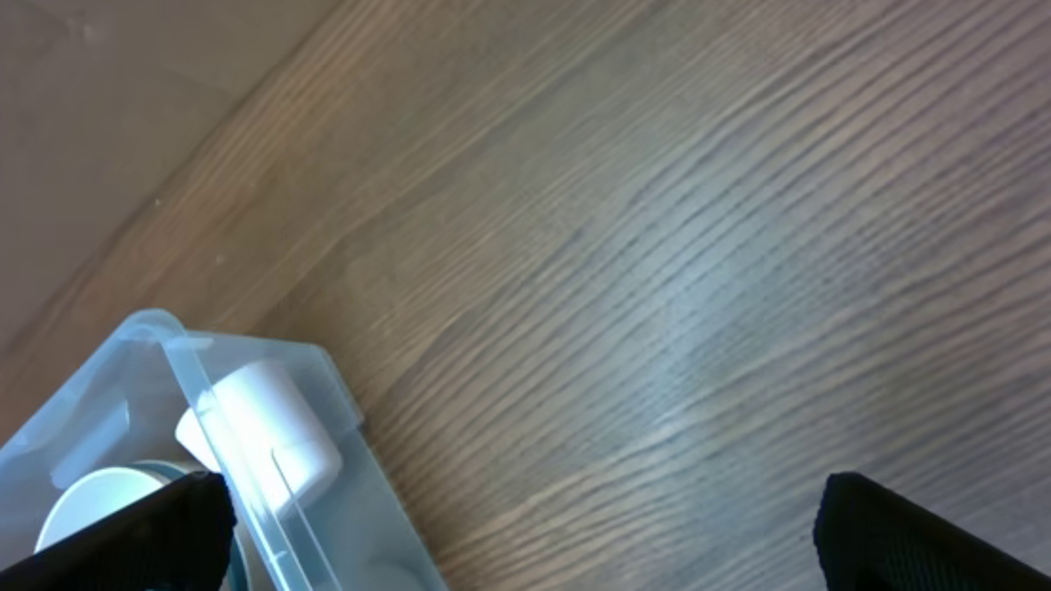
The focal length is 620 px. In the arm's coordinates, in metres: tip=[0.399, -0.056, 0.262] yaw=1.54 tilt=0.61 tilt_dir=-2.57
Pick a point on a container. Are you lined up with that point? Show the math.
Container: pixel (105, 420)
Where the gripper would land, going straight down: (694, 374)
Error right in the picture ≈ -0.349 m
Error up in the picture ≈ -0.036 m
Picture right, in the arm's axes = (cos(yaw), sin(yaw)) = (cos(1.54), sin(1.54)) = (0.031, 1.000)
Picture up, in the arm's axes = (-sin(yaw), cos(yaw)) = (-1.000, 0.031)
Move = error right × picture right + error up × picture up = -0.349 × (0.031, 1.000) + (-0.036) × (-1.000, 0.031) = (0.025, -0.350) m
New position = tip + move = (0.399, -0.056) + (0.025, -0.350) = (0.424, -0.406) m
Distance to move = √(0.025² + (-0.350)²) = 0.351 m
Lined up (within 0.02 m)? 0.351 ≥ 0.02, so no
